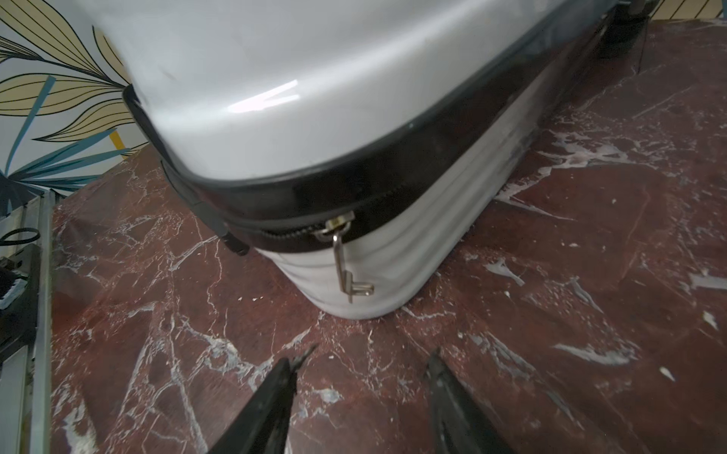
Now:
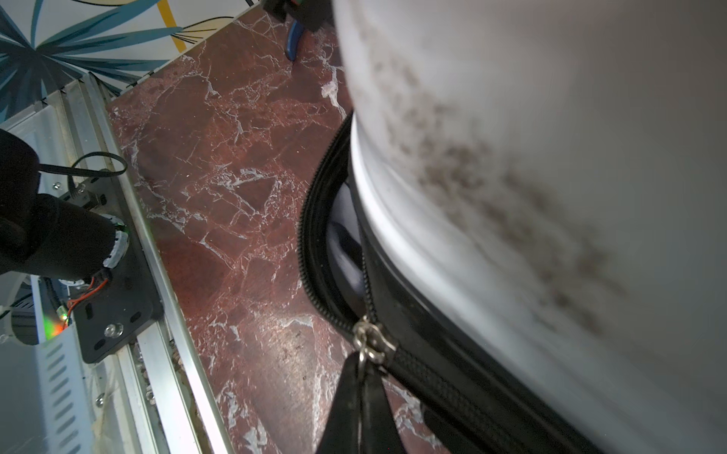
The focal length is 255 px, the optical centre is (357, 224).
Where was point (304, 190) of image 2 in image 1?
[177, 218]
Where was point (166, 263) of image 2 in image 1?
[54, 298]
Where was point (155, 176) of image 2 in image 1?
[70, 241]
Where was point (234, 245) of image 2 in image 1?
[112, 269]
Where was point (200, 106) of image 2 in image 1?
[122, 188]
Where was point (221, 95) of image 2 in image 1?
[139, 177]
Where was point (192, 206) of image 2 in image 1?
[91, 252]
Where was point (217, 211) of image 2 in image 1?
[108, 250]
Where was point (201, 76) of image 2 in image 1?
[129, 170]
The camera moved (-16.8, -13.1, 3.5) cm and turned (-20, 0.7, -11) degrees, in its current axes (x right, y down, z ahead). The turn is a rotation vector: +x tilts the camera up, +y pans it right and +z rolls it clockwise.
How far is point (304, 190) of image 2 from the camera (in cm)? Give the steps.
Same point in image 1: (177, 218)
Lens distortion: small
With the camera's turn undone = (177, 218) rotated by (20, -0.7, 11) degrees = (168, 84)
Shift in x = 168 − 304 = -136 px
Pixels from centre = 168 − 357 = -189 px
Depth = (focal length × move right − pixels from centre × move ahead) ÷ shift = (255 × (-16.8) − (-189) × 3.5) ÷ (-136) = (-4284 − (-661.5)) ÷ (-136) = -3622.5 ÷ (-136) = 26.6 cm
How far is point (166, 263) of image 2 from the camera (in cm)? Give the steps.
Same point in image 1: (54, 298)
Lens distortion: small
With the camera's turn undone = (54, 298) rotated by (20, -0.7, 11) degrees = (46, 148)
Shift in x = 46 − 166 = -120 px
Pixels from centre = 46 − 357 = -311 px
Depth = (focal length × move right − pixels from centre × move ahead) ÷ shift = (255 × (-16.8) − (-311) × 3.5) ÷ (-120) = (-4284 − (-1088.5)) ÷ (-120) = -3195.5 ÷ (-120) = 26.6 cm
